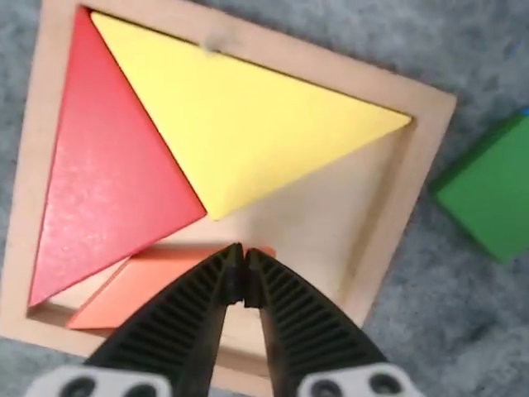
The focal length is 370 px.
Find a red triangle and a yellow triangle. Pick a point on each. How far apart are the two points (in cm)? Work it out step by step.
Red triangle: at (120, 194), depth: about 11.9 cm
Yellow triangle: at (246, 128), depth: about 11.3 cm
Difference in the image plane: about 4.5 cm
Depth difference = 11.9 - 11.3 = 0.6 cm
Total distance = sqrt(difference in the image plane^2 + depth difference^2) = sqrt(4.5^2 + 0.6^2) = 4.5 cm
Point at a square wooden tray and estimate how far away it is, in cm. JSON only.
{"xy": [333, 225], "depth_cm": 12.7}
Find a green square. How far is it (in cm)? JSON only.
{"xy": [483, 190], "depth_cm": 12.0}
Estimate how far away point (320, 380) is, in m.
0.07
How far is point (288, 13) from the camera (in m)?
0.11
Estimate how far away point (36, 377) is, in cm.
14.8
